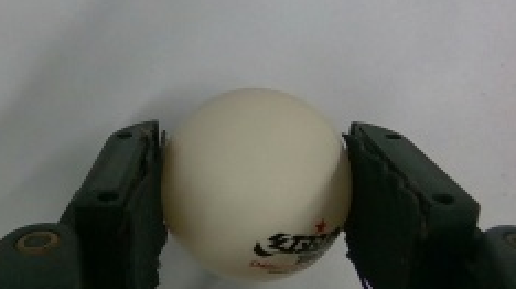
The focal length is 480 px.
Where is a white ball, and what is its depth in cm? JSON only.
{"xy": [254, 182], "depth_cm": 7.6}
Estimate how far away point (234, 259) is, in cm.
7.6
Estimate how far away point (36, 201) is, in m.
0.13
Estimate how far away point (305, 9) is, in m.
0.14
